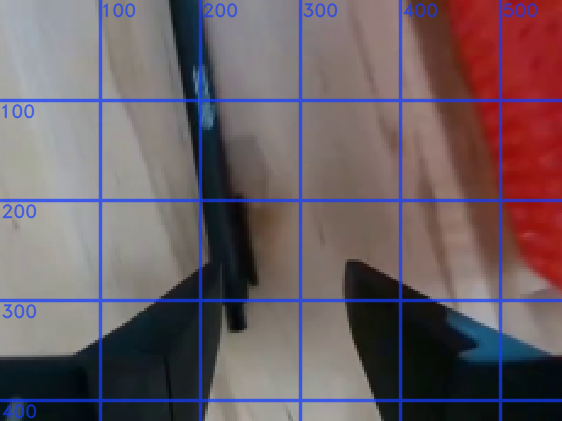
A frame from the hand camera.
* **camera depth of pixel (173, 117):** 0.121 metres
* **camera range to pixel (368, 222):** 0.122 metres
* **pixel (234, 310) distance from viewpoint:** 0.120 metres
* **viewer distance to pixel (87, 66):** 0.121 metres
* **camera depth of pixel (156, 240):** 0.122 metres
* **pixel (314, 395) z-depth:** 0.122 metres
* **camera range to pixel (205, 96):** 0.116 metres
